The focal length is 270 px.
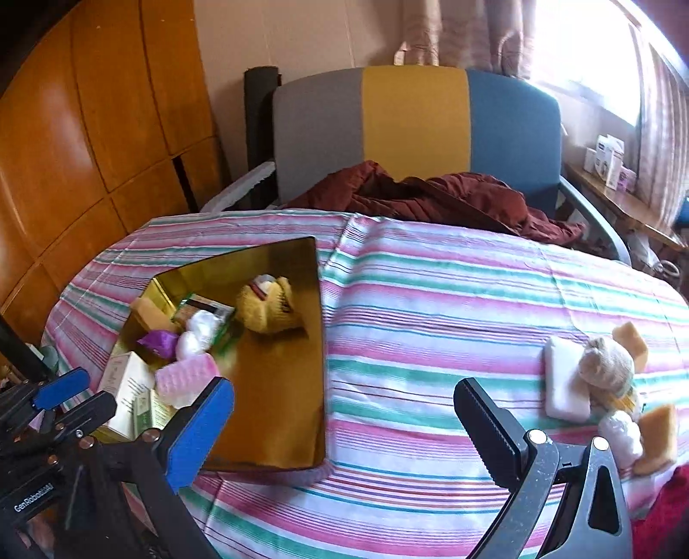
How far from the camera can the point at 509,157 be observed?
0.68 meters

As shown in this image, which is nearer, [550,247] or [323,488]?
[323,488]

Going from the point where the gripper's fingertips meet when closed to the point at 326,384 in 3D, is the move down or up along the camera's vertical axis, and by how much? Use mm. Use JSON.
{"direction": "down", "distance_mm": 23}

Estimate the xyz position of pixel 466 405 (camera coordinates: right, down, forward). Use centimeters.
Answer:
(5.1, 4.3, 9.5)

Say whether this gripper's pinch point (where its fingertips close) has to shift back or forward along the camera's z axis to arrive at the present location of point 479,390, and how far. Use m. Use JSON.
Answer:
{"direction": "back", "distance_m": 0.036}

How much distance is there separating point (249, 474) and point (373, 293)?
24.3cm

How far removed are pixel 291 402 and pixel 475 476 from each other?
0.18 m

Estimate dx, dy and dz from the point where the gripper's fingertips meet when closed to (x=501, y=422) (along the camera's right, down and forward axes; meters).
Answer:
(0.053, 0.004, -0.058)

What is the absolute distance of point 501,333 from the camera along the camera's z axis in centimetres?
26.5

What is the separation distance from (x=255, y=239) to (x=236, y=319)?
20.0 centimetres

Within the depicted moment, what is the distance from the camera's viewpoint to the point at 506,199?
46.1cm

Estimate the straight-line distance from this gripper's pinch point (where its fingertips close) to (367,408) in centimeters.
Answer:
11.3

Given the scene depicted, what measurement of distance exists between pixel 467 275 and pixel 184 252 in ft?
1.75

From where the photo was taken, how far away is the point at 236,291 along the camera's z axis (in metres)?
0.36

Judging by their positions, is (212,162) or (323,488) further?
(212,162)

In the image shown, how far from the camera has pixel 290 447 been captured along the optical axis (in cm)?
20.5

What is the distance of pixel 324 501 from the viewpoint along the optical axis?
0.545 feet

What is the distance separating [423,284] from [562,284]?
0.24 metres

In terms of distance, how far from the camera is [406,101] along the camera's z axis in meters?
0.70

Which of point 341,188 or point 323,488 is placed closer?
point 323,488

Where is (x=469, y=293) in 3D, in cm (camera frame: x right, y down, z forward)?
(16.2, -1.0, 31.3)

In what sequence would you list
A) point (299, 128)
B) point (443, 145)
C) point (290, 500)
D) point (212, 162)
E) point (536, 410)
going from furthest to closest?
point (212, 162) → point (299, 128) → point (443, 145) → point (536, 410) → point (290, 500)

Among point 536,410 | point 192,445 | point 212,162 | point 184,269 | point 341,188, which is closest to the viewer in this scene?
point 192,445

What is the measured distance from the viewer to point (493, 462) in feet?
0.22

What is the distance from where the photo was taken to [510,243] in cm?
38.4

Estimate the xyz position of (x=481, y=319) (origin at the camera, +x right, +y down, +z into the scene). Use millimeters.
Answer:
(163, 21, 283)

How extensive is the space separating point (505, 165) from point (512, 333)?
76.4 centimetres
